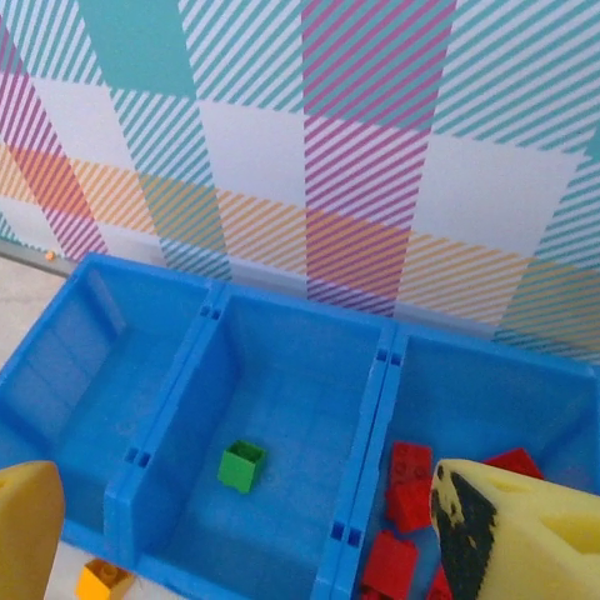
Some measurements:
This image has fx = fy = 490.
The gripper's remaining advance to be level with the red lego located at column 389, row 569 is 16.8 centimetres.
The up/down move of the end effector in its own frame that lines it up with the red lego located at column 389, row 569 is 26.4 centimetres down.
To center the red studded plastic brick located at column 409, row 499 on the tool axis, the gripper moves 12.9 centimetres right and 22.9 centimetres down.
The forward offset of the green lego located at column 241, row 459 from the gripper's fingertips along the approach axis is 25.2 centimetres.
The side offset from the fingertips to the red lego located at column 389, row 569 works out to 11.0 centimetres right.
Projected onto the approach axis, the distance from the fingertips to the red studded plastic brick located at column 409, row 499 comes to 20.2 centimetres.
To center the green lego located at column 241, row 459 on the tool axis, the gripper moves 0.1 centimetres right and 23.6 centimetres down.
